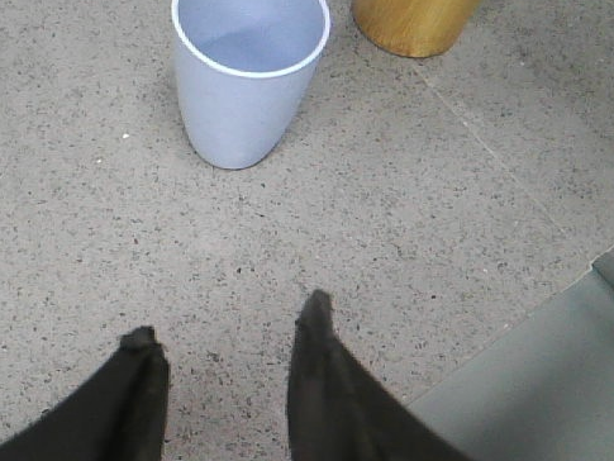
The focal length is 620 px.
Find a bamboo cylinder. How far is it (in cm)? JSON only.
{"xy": [415, 0], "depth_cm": 40.3}
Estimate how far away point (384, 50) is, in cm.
44.8
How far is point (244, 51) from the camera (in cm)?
37.1
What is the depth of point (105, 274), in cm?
35.1
